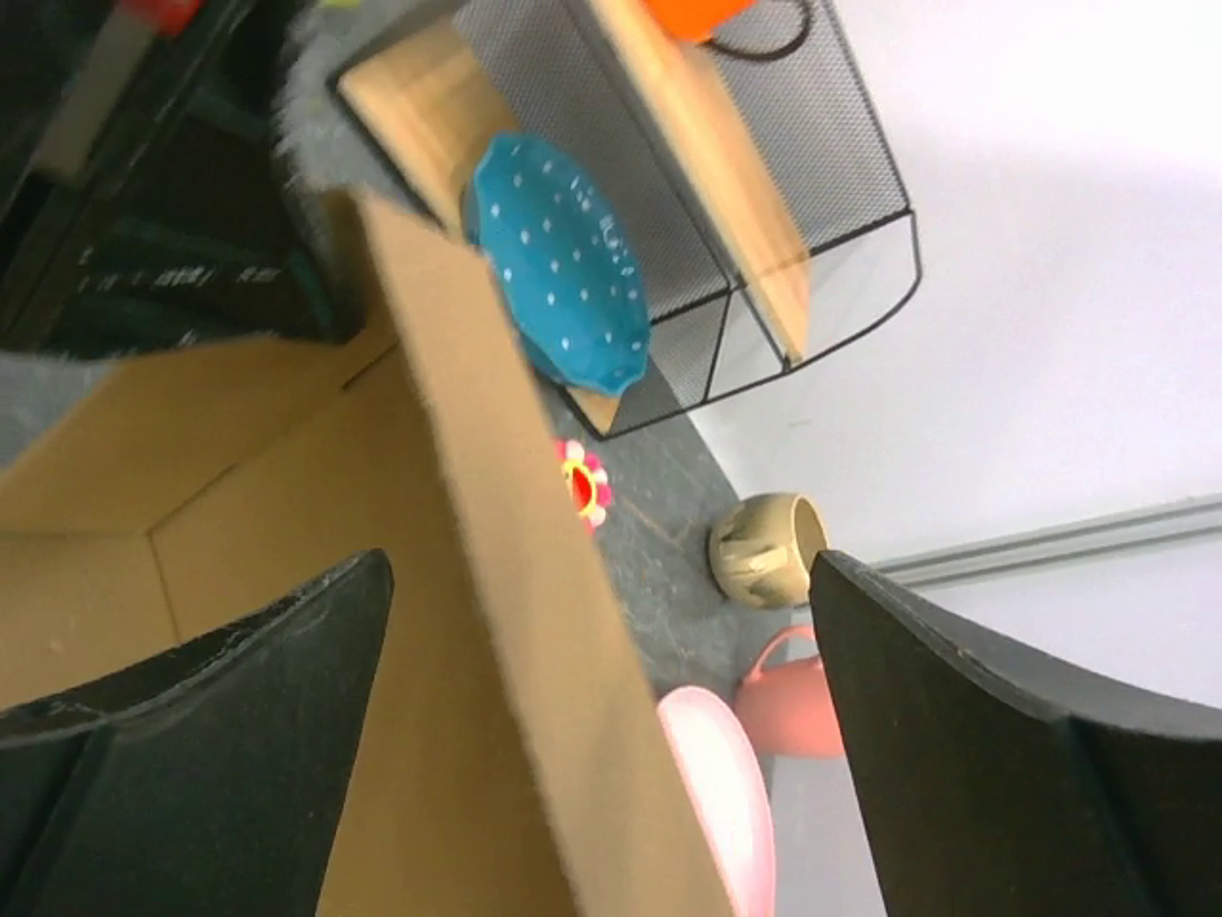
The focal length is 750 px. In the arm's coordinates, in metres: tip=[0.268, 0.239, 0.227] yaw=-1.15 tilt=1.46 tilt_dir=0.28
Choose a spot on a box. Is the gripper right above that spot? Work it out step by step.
Box: pixel (218, 472)
Where the gripper would land: (538, 582)
Gap right in the image ≈ -0.022 m
Gap up in the image ≈ 0.057 m
Image right, in the arm's axes = (cos(yaw), sin(yaw)) = (cos(-1.15), sin(-1.15)) = (0.408, -0.913)
Image up, in the arm's axes = (-sin(yaw), cos(yaw)) = (0.913, 0.408)
Move = gap right * image right + gap up * image up = -0.022 * (0.408, -0.913) + 0.057 * (0.913, 0.408) = (0.043, 0.043) m
Target = tip + move = (0.268, 0.239) + (0.043, 0.043) = (0.311, 0.282) m
Distance to move = sqrt(0.043^2 + 0.043^2) = 0.061 m
Lined up (within 0.02 m)? 0.061 >= 0.02, so no
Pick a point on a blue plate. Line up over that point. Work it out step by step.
Blue plate: pixel (548, 234)
Where the gripper would land: (538, 582)
Gap right in the image ≈ 0.176 m
Gap up in the image ≈ 0.361 m
Image right, in the arm's axes = (cos(yaw), sin(yaw)) = (cos(-1.15), sin(-1.15)) = (0.408, -0.913)
Image up, in the arm's axes = (-sin(yaw), cos(yaw)) = (0.913, 0.408)
Move = gap right * image right + gap up * image up = 0.176 * (0.408, -0.913) + 0.361 * (0.913, 0.408) = (0.401, -0.013) m
Target = tip + move = (0.268, 0.239) + (0.401, -0.013) = (0.669, 0.226) m
Distance to move = sqrt(0.401^2 + (-0.013)^2) = 0.401 m
Lined up to begin with (within 0.02 m)? 0.401 >= 0.02, so no
